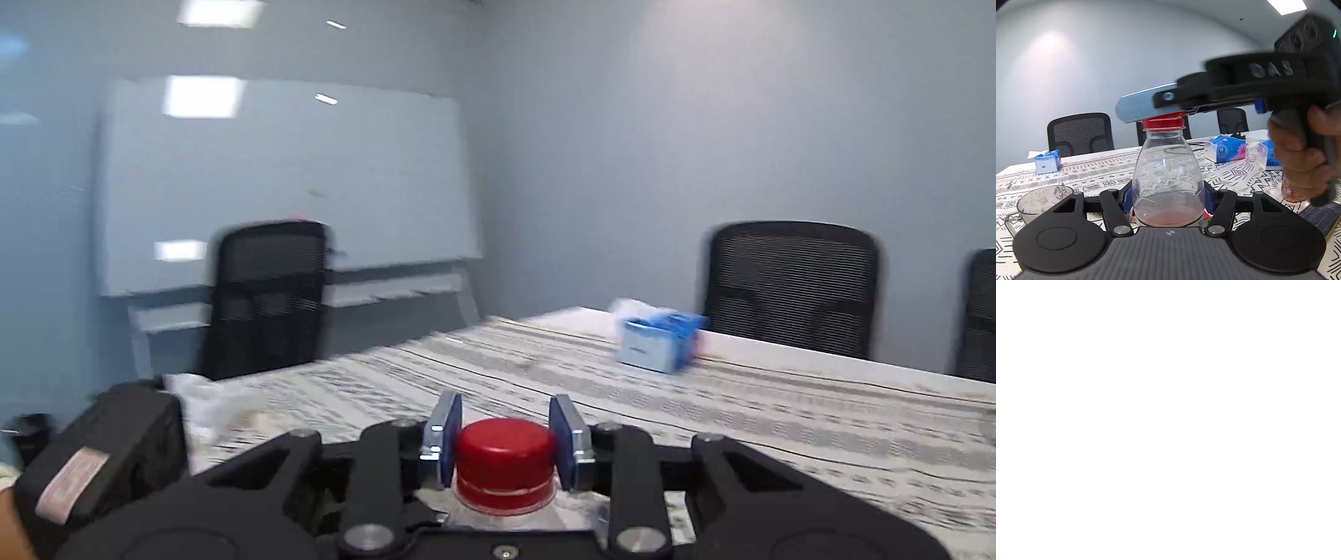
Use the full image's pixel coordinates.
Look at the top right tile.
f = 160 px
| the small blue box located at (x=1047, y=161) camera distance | 519 mm. |
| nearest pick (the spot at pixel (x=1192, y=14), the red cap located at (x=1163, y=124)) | The red cap located at (x=1163, y=124). |
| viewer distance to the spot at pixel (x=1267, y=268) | 34 mm. |
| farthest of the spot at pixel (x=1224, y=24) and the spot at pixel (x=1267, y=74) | The spot at pixel (x=1224, y=24). |
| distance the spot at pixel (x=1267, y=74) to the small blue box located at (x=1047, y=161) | 727 mm. |
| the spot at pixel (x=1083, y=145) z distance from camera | 974 mm. |
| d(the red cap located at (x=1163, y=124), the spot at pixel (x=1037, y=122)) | 1894 mm. |
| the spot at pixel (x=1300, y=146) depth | 94 mm. |
